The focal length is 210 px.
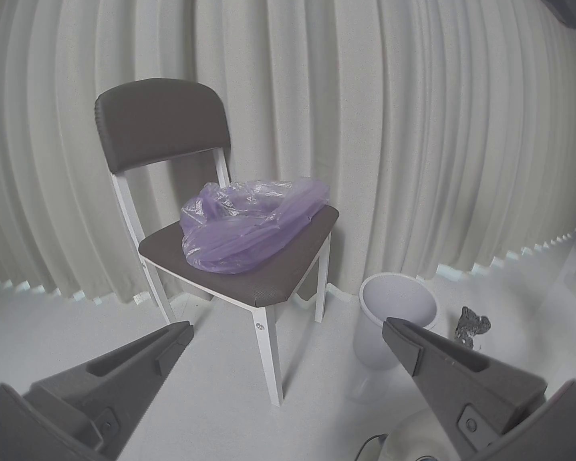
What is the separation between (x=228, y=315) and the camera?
2.455 ft

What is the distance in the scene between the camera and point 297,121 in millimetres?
551

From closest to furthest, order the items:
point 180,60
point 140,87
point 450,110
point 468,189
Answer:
point 140,87
point 180,60
point 450,110
point 468,189

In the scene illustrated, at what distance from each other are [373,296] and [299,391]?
378 millimetres

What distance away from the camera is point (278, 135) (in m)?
0.641

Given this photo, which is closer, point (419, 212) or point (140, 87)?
point (140, 87)

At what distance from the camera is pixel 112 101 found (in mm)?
293

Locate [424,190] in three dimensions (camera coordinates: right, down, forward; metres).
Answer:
(0.491, -0.141, 0.653)

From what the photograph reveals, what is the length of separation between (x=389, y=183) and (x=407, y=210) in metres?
0.115

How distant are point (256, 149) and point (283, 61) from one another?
0.286 m

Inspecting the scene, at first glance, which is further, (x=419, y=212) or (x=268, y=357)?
(x=419, y=212)

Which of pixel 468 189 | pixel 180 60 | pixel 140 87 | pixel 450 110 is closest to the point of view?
pixel 140 87

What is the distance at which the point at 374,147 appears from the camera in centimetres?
58.0

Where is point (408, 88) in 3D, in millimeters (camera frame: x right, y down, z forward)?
(379, -438, 505)

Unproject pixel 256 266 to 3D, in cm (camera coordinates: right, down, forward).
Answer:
(-4.6, 5.3, 30.0)

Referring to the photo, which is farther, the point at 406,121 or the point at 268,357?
the point at 406,121

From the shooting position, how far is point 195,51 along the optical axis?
48.8 centimetres

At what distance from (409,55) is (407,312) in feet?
2.671

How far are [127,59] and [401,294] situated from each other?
113.7cm

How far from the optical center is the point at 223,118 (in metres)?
0.575

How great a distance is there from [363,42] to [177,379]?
1.156 m

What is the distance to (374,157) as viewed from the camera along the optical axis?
59.2 cm

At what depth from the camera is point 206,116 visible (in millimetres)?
520
